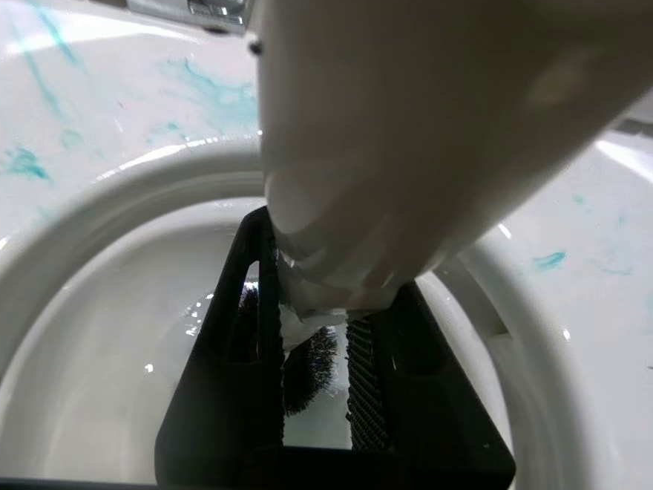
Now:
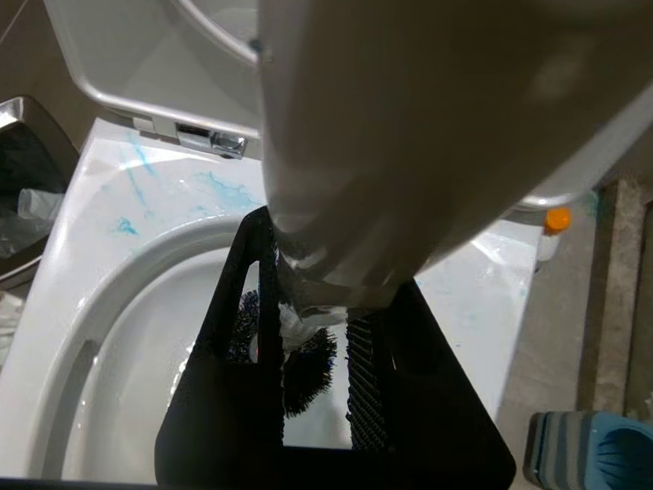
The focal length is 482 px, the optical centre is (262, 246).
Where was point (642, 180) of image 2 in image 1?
out of view
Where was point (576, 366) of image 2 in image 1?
hidden
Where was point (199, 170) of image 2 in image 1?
[165, 56]
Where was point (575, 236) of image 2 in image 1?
hidden
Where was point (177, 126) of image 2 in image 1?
out of view
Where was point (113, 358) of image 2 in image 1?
[25, 396]
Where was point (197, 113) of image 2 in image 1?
out of view
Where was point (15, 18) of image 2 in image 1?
out of view
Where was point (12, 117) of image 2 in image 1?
out of view
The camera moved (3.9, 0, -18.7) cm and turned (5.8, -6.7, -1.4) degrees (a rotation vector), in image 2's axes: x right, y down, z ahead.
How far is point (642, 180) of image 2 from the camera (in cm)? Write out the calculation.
Same point in image 1: out of view, so can't triangulate
Depth ≈ 77.0 cm
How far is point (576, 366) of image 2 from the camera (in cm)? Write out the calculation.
Same point in image 1: hidden, so can't triangulate
Depth ≈ 75.1 cm
